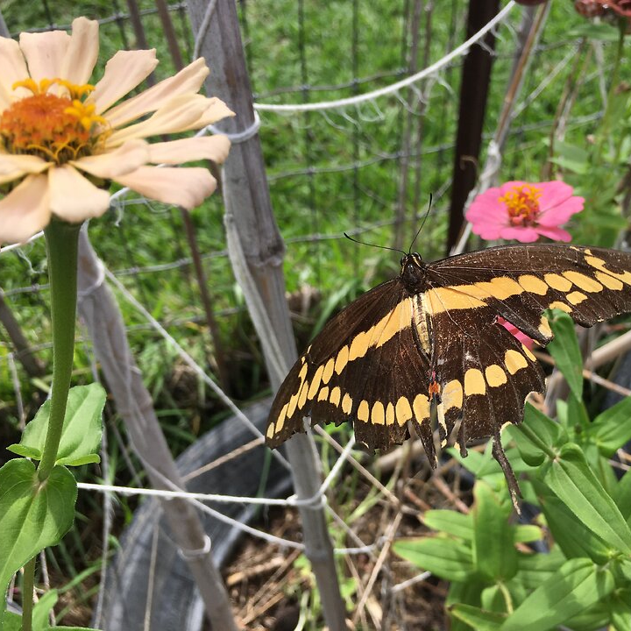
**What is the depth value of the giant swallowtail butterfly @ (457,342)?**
32.0 centimetres

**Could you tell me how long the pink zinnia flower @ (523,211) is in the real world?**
4.9 centimetres

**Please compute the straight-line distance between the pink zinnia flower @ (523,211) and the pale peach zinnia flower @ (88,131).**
20.4 centimetres

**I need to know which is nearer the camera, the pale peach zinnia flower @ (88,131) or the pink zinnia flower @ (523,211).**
the pale peach zinnia flower

